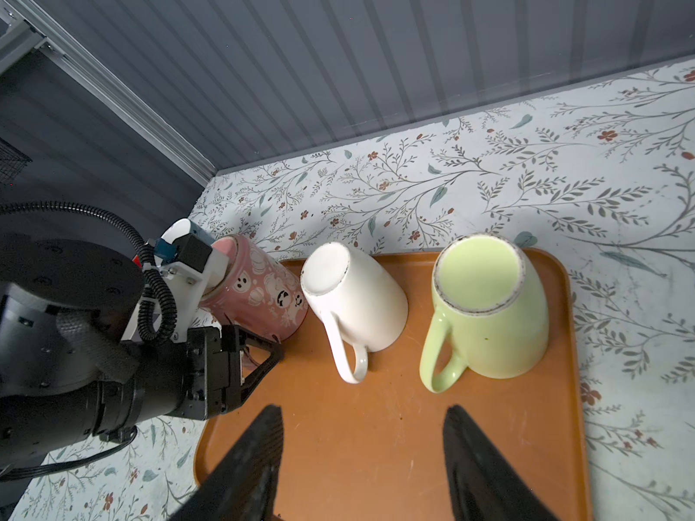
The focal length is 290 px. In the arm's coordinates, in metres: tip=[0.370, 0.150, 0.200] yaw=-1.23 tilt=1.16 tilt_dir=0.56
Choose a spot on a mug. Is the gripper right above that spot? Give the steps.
Mug: pixel (356, 299)
Where the gripper would land: (472, 464)
Gap right in the picture: about -0.060 m
Gap up in the picture: about 0.107 m
Picture right, in the arm's axes = (cos(yaw), sin(yaw)) = (cos(-1.23), sin(-1.23)) = (0.334, -0.942)
Picture up, in the arm's axes = (-sin(yaw), cos(yaw)) = (0.942, 0.334)
Move = gap right * picture right + gap up * picture up = -0.060 * (0.334, -0.942) + 0.107 * (0.942, 0.334) = (0.081, 0.092) m
Target = tip + move = (0.370, 0.150) + (0.081, 0.092) = (0.451, 0.242) m
Distance to move = sqrt(0.081^2 + 0.092^2) = 0.123 m
Lined up (within 0.02 m)? 0.123 >= 0.02, so no
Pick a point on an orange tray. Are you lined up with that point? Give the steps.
Orange tray: pixel (362, 467)
Where the gripper would land: (472, 464)
Gap right in the picture: about -0.095 m
Gap up in the picture: about 0.000 m
Picture right, in the arm's axes = (cos(yaw), sin(yaw)) = (cos(-1.23), sin(-1.23)) = (0.334, -0.942)
Picture up, in the arm's axes = (-sin(yaw), cos(yaw)) = (0.942, 0.334)
Move = gap right * picture right + gap up * picture up = -0.095 * (0.334, -0.942) + 0.000 * (0.942, 0.334) = (-0.032, 0.089) m
Target = tip + move = (0.370, 0.150) + (-0.032, 0.089) = (0.338, 0.239) m
Distance to move = sqrt((-0.032)^2 + 0.089^2) = 0.095 m
Lined up (within 0.02 m)? 0.095 >= 0.02, so no
